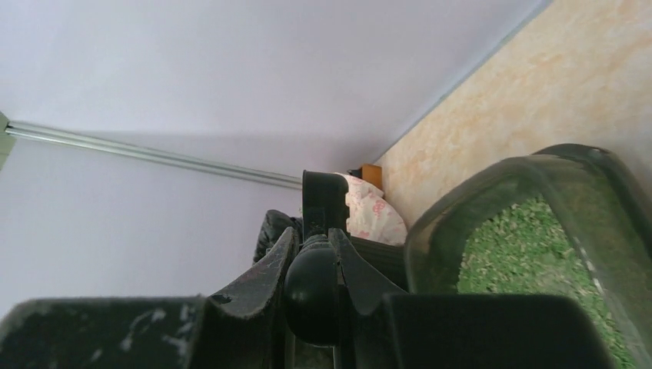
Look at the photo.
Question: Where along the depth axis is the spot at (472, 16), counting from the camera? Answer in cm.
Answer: The depth is 48.5 cm.

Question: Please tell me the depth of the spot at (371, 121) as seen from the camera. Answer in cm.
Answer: Roughly 75.8 cm from the viewpoint.

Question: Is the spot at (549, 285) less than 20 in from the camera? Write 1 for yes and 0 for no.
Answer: 1

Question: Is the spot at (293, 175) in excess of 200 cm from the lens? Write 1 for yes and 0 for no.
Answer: 0

